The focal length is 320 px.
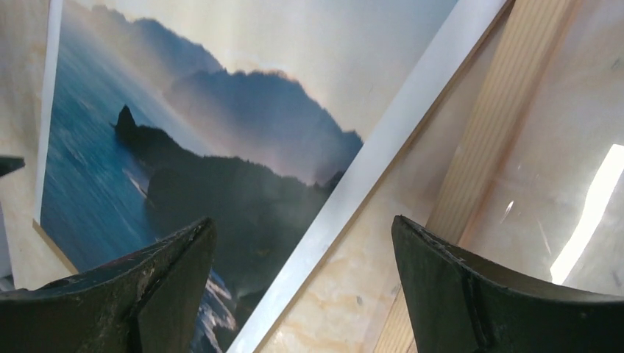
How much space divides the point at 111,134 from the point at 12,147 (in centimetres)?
20.5

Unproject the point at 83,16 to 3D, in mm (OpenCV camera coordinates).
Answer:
(-180, -127, 247)

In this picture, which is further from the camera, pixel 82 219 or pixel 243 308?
pixel 82 219

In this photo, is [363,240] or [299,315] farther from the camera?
[299,315]

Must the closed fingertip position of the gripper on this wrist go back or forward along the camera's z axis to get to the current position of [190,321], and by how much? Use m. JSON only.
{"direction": "back", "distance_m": 0.032}

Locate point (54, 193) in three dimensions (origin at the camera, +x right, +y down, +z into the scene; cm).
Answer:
(-27.7, 1.5, 33.8)

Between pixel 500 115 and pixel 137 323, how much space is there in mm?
147

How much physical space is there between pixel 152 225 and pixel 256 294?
0.360ft

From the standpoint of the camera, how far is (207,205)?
224 millimetres

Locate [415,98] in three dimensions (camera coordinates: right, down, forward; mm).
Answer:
(47, -37, 145)

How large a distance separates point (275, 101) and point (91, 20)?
0.593ft

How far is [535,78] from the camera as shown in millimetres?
122

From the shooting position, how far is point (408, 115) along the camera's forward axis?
0.487 feet

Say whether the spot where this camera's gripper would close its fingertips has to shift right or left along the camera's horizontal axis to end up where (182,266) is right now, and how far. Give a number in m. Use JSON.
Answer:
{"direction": "left", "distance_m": 0.040}

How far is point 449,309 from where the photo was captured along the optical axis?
0.089 metres

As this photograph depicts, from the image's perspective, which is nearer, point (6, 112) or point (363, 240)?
point (363, 240)

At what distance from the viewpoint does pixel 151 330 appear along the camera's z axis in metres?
0.088

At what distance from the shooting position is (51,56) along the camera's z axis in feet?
0.924

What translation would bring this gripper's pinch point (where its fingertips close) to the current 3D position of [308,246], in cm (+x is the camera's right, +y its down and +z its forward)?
(0.2, 2.1, 4.4)

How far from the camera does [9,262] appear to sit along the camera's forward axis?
1.625 feet

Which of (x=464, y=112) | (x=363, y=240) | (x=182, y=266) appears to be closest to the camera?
(x=182, y=266)

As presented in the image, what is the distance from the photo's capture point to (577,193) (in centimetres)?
12.4

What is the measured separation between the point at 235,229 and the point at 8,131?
341 mm

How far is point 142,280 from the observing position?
82mm

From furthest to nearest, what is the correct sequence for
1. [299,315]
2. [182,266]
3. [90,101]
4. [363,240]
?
[90,101] → [299,315] → [363,240] → [182,266]

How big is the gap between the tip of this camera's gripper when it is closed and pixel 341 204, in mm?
34

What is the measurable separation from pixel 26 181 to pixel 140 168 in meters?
0.231
